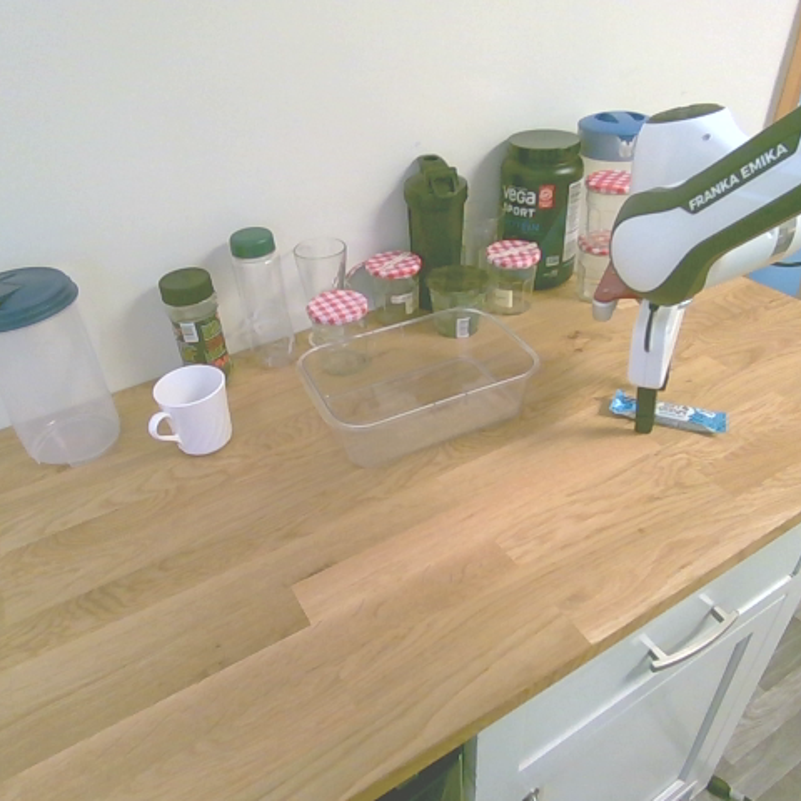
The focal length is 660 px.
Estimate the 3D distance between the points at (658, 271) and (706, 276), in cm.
3.7
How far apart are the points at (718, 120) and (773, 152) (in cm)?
17.3
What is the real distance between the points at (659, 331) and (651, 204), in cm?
16.2
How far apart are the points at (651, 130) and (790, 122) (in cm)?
20.4
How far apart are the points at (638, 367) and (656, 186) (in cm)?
17.7
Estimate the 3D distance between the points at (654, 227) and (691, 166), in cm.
11.9
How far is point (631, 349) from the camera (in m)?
0.665
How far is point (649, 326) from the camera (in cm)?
63.5
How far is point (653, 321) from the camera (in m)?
0.641
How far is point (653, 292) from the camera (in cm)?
54.8
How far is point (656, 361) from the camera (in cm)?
65.8
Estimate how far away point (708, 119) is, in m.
0.573
